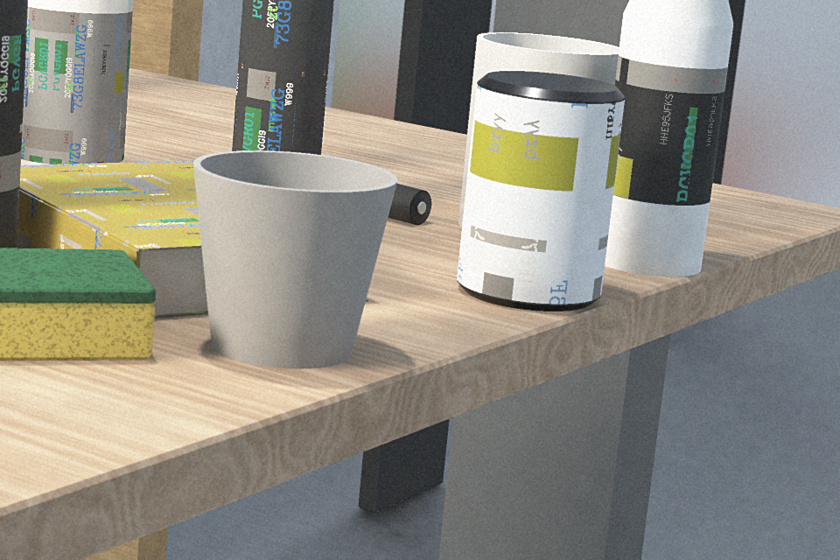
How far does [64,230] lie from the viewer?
923 millimetres

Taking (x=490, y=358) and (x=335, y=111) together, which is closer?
(x=490, y=358)

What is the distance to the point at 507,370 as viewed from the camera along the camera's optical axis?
2.962 feet

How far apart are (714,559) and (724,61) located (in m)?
1.97

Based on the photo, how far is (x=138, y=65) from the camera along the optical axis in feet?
7.94

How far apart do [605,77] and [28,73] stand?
333mm

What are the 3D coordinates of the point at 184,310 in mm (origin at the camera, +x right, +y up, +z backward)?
(-108, -14, -885)

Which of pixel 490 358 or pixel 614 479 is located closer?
pixel 490 358

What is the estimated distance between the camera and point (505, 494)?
2.63 meters

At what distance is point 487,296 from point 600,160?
3.43 inches

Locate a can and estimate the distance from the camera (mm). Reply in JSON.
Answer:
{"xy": [540, 190], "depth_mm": 937}

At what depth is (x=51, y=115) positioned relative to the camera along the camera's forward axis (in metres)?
1.12

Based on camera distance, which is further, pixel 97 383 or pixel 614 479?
pixel 614 479

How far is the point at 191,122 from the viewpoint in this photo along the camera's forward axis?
1.40 m

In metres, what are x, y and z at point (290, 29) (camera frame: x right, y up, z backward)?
(-0.075, 0.144, -1.108)

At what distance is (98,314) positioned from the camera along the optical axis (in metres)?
0.80

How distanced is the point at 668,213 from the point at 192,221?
0.27 meters

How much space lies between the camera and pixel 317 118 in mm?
1133
